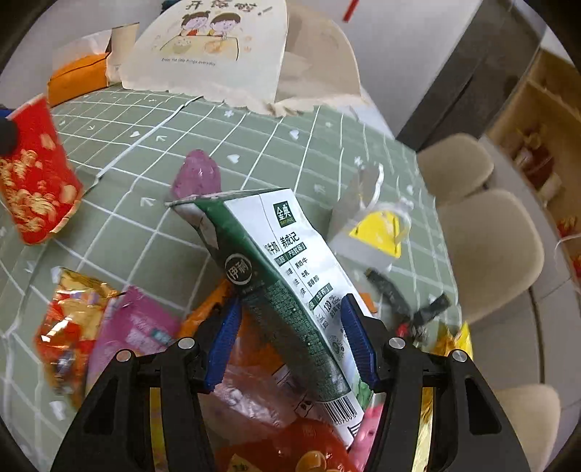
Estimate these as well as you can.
Is point (300, 190) nearer to the camera than the yellow label @ (374, 225), or the other way round? The yellow label @ (374, 225)
What's the depth of point (398, 146) in this frame, in inches? 16.3 inches
How far is point (339, 208) from me, looking through this camera, in inches? 8.2 inches
How far is point (339, 208) away from point (300, 190), in inches? 1.9 inches
What's the distance to point (454, 249) from the camera position, in inches? 25.6 inches
